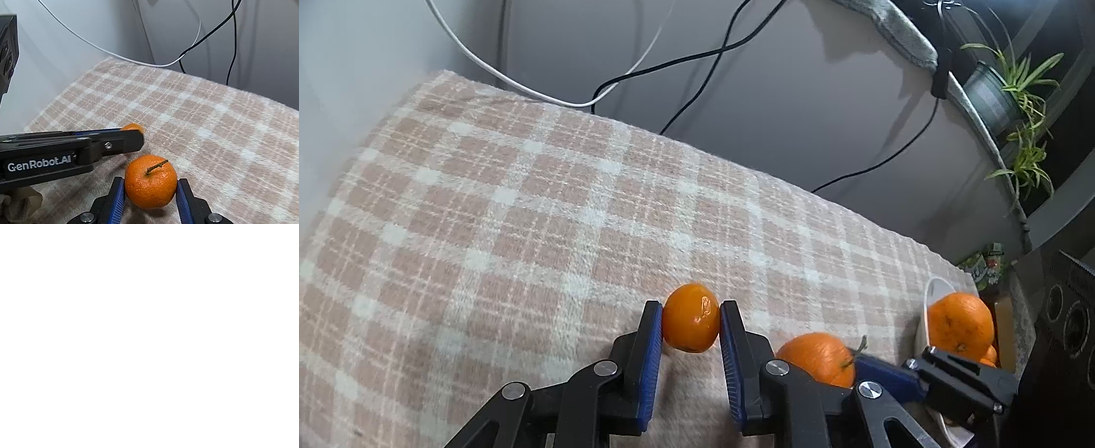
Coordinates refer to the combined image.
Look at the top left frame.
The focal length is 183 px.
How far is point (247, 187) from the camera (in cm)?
12.9
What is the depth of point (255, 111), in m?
0.171
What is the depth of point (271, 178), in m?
0.126
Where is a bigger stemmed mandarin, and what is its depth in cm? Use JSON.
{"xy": [150, 182], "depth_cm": 10.8}
